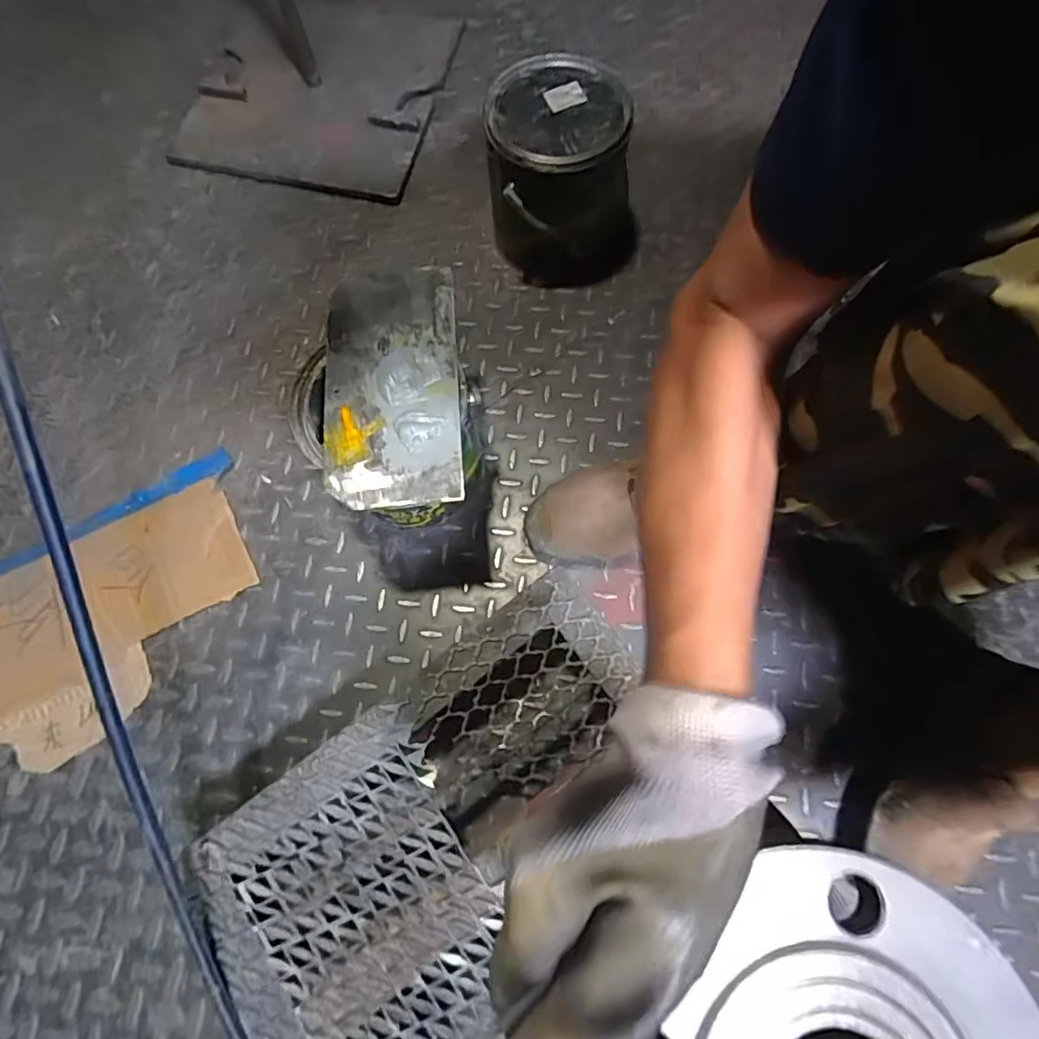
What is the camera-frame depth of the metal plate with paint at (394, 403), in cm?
51.1
